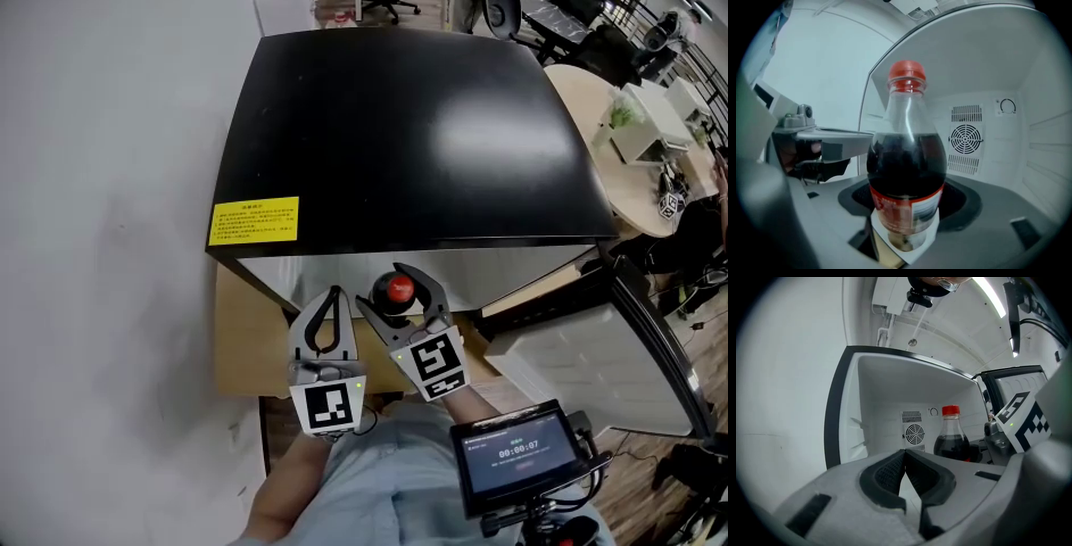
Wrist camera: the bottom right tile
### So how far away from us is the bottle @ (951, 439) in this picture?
Approx. 12.4 centimeters

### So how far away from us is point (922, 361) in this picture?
Approx. 14.6 centimeters

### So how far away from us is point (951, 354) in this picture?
Approx. 227.5 centimeters

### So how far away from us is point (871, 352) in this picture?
Approx. 11.4 centimeters

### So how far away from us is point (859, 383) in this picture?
Approx. 12.9 centimeters

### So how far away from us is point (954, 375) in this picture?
Approx. 18.1 centimeters

